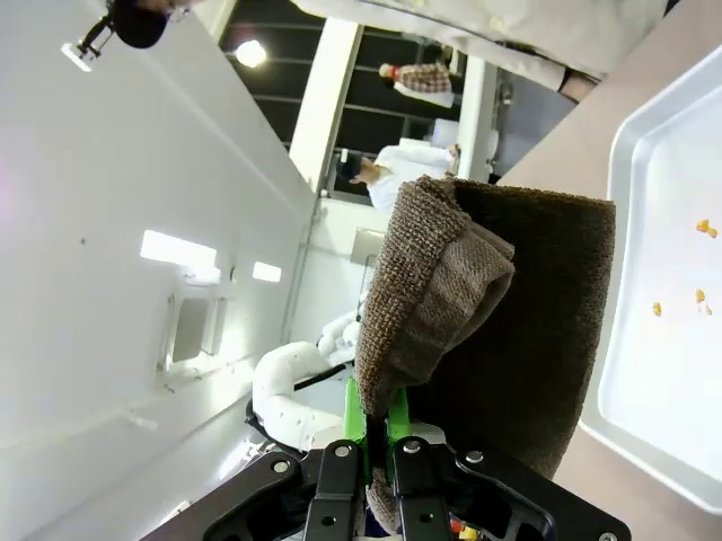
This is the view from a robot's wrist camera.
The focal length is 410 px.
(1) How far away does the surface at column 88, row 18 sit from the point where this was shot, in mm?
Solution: 1384 mm
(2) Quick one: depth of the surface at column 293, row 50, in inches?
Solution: 224.2 in
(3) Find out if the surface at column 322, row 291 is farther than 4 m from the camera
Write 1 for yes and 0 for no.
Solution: 1
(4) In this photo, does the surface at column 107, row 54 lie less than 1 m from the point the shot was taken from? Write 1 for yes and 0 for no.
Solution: 0
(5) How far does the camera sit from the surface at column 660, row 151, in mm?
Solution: 346 mm
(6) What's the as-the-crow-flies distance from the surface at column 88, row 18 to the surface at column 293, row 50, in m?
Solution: 4.895 m
